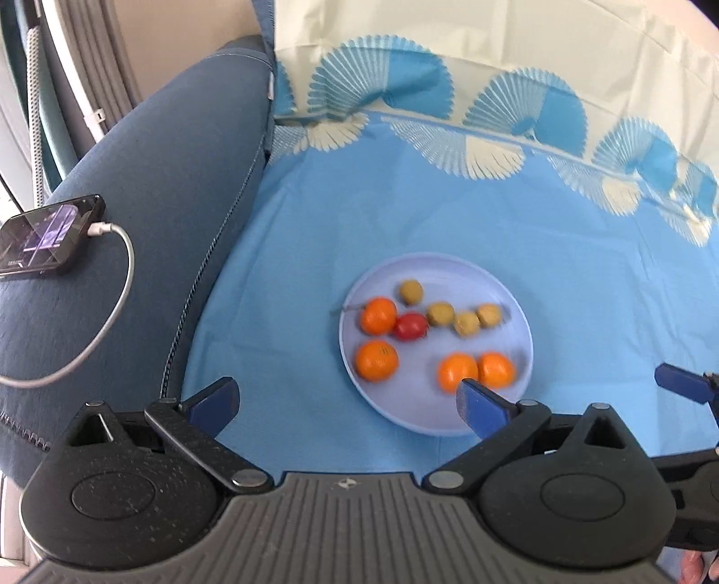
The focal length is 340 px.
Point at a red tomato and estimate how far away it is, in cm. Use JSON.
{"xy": [410, 327], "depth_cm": 31.1}
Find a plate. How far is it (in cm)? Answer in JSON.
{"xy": [410, 398], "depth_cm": 29.2}
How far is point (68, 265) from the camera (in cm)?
17.4
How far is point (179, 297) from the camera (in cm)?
29.2
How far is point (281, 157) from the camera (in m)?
0.498
